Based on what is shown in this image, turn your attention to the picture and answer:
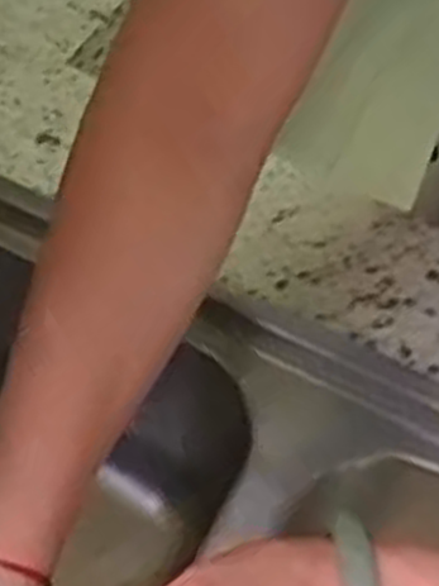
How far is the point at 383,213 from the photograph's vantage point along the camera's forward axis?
61.1 centimetres

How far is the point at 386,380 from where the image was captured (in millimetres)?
541

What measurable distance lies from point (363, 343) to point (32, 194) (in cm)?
20.9

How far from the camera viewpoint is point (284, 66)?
0.371 metres

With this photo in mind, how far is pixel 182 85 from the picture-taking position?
13.86 inches

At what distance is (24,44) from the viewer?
658 millimetres

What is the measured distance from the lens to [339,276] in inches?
22.62

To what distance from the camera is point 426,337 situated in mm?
557

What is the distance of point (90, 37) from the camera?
0.675 meters

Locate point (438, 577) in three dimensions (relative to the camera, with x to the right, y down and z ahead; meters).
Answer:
(0.078, 0.102, 0.367)

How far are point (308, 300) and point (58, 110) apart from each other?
0.204 meters

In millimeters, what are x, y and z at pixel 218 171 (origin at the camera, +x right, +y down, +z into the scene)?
(-1, -47, 386)

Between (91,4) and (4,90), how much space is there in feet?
0.341

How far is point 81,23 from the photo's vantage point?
679mm

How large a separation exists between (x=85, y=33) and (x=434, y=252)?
0.915 feet

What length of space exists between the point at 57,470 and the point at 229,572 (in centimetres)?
7.9

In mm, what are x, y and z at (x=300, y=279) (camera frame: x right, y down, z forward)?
(45, -8, 570)

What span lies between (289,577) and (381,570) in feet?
0.113
